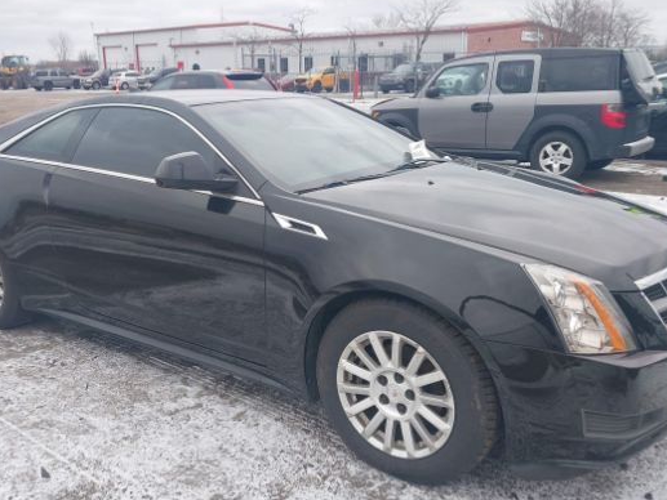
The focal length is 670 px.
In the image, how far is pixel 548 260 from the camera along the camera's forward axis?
2.45 meters

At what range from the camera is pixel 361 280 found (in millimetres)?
2621

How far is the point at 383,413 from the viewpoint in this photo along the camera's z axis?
2724 millimetres

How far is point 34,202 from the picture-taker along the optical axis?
12.8 ft

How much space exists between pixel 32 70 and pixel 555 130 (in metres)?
72.4

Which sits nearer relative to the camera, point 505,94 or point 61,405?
point 61,405

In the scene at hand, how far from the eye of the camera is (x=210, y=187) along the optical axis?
3.05 m

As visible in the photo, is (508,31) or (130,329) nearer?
(130,329)

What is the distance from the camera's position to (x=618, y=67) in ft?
28.6

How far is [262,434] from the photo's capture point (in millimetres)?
3066

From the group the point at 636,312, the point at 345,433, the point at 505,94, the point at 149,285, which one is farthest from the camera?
the point at 505,94

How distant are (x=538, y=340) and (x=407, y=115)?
8.28 metres

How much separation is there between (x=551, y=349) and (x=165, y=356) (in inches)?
93.3

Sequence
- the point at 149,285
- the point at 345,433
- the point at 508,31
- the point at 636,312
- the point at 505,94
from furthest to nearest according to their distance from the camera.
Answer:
1. the point at 508,31
2. the point at 505,94
3. the point at 149,285
4. the point at 345,433
5. the point at 636,312

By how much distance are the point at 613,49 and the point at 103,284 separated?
24.8 feet

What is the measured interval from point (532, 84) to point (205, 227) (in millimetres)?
7237

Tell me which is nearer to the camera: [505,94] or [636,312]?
[636,312]

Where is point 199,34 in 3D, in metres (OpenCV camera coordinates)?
(-13.07, -21.02, 64.76)

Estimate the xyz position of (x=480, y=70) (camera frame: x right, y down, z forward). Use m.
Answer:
(2.07, -2.54, 9.57)

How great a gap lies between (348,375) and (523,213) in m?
1.00

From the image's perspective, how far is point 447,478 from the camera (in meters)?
2.61

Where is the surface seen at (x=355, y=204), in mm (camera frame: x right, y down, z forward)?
(94, -197, 2892)

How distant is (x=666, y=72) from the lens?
40.4ft
